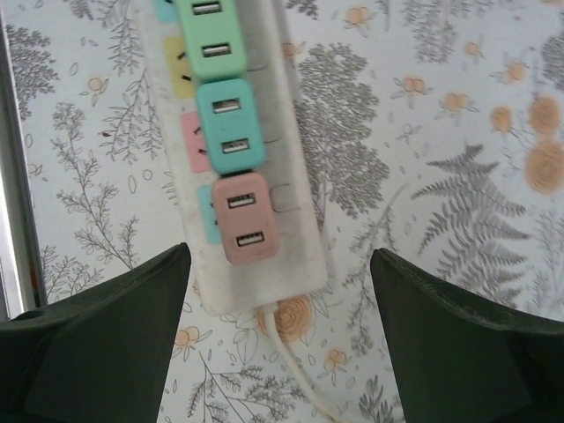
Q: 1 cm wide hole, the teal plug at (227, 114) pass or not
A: Nope
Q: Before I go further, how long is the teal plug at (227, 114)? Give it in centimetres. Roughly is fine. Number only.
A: 4
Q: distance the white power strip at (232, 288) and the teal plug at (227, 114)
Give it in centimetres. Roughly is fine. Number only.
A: 10
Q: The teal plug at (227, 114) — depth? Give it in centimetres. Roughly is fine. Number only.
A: 15
